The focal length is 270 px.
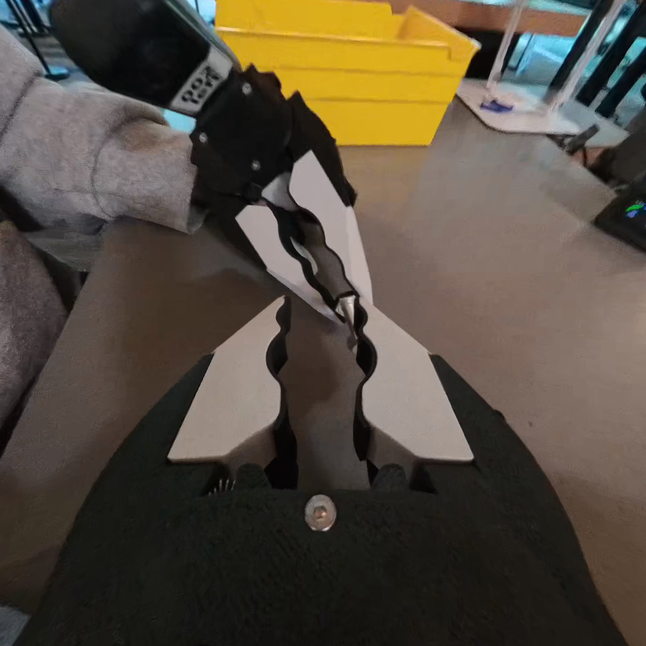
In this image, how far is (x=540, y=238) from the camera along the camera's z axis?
28.3cm

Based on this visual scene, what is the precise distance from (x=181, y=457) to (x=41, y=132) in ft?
0.940

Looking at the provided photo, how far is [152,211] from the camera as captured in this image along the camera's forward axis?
0.229 meters

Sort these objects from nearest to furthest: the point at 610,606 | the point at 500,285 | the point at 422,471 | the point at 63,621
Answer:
the point at 63,621, the point at 422,471, the point at 610,606, the point at 500,285

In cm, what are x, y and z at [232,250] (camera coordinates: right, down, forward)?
(-7.7, -6.2, 23.5)

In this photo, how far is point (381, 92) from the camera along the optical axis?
1.031ft

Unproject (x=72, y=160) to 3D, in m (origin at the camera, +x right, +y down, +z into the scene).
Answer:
(-0.192, -0.125, 0.209)

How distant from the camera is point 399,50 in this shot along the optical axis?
0.932 feet

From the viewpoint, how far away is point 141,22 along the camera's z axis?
0.097m

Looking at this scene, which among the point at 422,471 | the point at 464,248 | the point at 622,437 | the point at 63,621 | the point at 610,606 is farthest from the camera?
the point at 464,248

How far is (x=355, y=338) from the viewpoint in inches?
6.17

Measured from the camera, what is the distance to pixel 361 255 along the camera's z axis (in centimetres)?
17.3

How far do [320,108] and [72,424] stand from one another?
14.73 inches

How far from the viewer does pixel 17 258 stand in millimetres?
205

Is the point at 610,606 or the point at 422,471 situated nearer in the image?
the point at 422,471

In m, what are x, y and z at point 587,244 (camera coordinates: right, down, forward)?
(0.275, -0.081, 0.283)

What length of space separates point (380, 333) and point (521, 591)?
0.074 m

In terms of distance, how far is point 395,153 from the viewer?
362 mm

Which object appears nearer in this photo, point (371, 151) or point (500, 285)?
point (500, 285)

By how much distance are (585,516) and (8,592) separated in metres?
0.270

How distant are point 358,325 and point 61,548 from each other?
0.165 meters

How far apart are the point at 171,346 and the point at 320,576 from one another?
17.2 cm

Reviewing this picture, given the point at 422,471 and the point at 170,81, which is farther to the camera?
the point at 170,81
